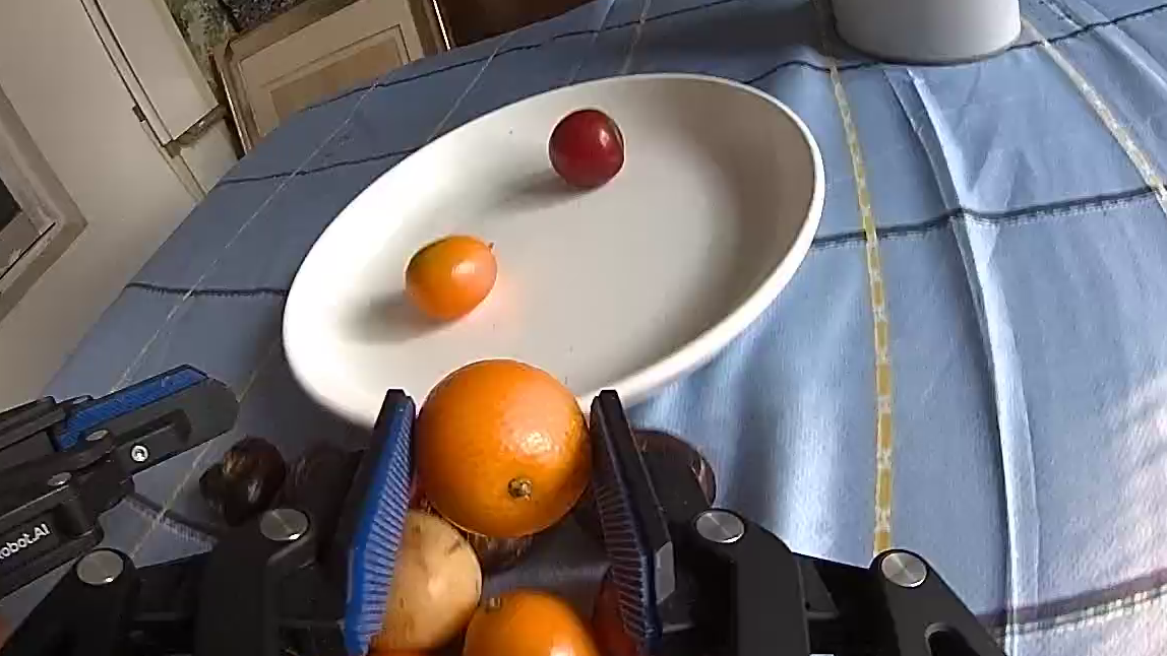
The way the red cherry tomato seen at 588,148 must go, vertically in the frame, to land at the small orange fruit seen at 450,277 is down.
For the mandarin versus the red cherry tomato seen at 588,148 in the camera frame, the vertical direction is down.
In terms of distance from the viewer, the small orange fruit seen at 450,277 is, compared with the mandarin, farther.
